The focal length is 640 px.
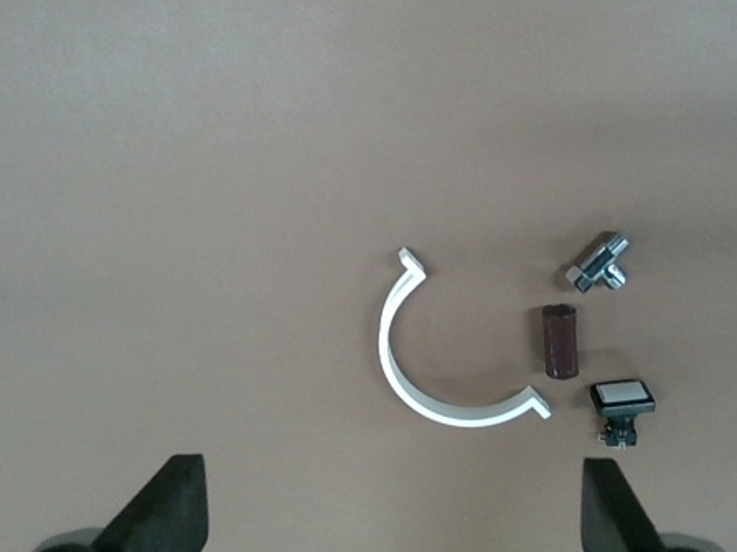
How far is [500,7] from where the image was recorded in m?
0.49

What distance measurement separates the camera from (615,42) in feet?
1.60

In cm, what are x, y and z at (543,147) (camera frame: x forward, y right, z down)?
(51.8, 14.6, -10.7)

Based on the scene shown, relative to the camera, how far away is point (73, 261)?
578 millimetres

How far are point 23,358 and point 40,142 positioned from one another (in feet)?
0.65

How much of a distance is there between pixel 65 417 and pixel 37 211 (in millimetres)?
195

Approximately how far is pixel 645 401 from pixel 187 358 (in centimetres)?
41.1

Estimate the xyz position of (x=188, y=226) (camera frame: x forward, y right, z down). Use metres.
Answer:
(0.561, -0.152, -0.043)

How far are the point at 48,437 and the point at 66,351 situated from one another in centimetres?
9.2

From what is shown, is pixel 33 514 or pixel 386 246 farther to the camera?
pixel 33 514

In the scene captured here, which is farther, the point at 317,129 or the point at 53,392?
the point at 53,392

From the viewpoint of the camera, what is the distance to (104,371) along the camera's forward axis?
60.8 cm

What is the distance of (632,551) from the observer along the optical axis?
4.44 inches

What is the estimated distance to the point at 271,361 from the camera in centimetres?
59.3

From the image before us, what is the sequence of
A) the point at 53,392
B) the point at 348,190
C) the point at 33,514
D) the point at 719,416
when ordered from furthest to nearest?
the point at 33,514 → the point at 53,392 → the point at 719,416 → the point at 348,190

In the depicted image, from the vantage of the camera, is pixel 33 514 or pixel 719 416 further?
pixel 33 514

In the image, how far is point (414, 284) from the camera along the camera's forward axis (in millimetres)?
544

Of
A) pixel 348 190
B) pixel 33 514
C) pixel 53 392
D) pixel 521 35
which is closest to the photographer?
pixel 521 35

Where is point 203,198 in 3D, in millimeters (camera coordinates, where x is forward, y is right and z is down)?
(552, -137, -66)

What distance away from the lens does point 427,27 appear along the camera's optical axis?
1.630 ft

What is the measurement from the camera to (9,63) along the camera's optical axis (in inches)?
20.88

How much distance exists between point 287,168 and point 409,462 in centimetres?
29.7

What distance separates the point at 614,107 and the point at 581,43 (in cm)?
5.9
